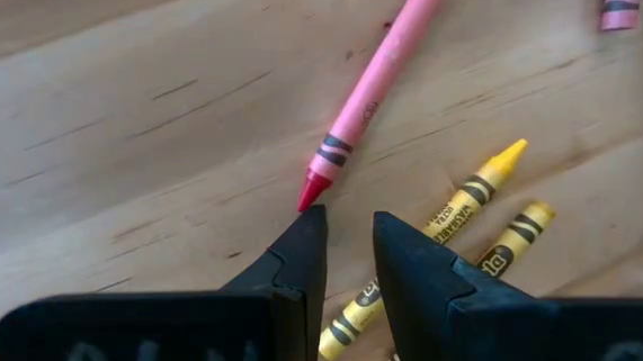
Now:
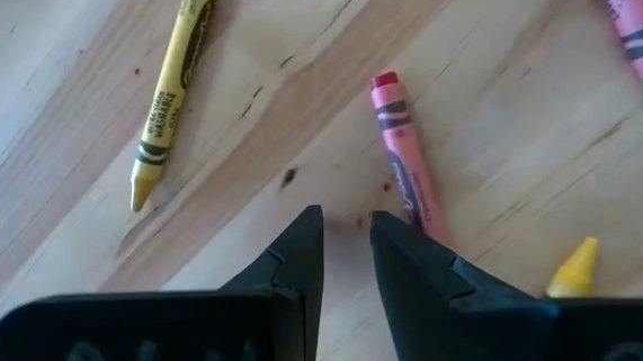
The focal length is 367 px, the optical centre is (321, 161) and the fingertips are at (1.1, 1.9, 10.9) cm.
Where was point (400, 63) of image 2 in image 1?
out of view
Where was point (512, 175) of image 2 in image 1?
[491, 68]
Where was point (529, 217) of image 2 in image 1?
[487, 110]
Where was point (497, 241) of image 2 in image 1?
[454, 122]
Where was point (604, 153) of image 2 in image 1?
[554, 81]
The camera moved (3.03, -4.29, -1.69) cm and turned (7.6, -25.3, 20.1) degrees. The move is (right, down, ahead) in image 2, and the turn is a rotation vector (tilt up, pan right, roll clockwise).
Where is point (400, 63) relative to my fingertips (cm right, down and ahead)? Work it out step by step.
In image 1: out of view, so can't triangulate
Depth by eye ≈ 10.3 cm
Right of the camera = (x - centre x) * depth / focal length = (400 - 321) * 10.3 / 367 = 2.2 cm
Down from the camera = (y - centre y) * depth / focal length = (63 - 161) * 10.3 / 367 = -2.8 cm
From the fingertips = (right, down, depth) - fingertips = (2.2, -2.8, 10.3) - (1.1, 1.9, 10.9) = (1.1, -4.7, -0.6) cm
If I closed now, would that point be between the fingertips? no
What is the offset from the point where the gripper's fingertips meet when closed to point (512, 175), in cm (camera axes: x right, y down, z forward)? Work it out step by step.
In image 1: (491, 68)
Lens distortion: small
Corrected for the turn = (491, 68) rotated by (-7.6, 25.3, -20.1) degrees = (683, -8)
Parallax in y = -8 - 175 = -183 px
Pixels from centre = -8 - 161 = -169 px
Depth = (focal length * move down - pixels from centre * move ahead) / parallax = (367 * (-4.29) - (-169) * (-1.69)) / (-183) = (-1574.43 - 285.61) / (-183) = -1860.04 / (-183) = 10.2 cm
Right of the camera = (x - centre x) * depth / focal length = (512 - 321) * 10.2 / 367 = 5.3 cm
Down from the camera = (y - centre y) * depth / focal length = (175 - 161) * 10.2 / 367 = 0.4 cm
From the fingertips = (right, down, depth) - fingertips = (5.3, 0.4, 10.2) - (1.1, 1.9, 10.9) = (4.2, -1.5, -0.7) cm
If I closed now, would that point be between the fingertips? maybe
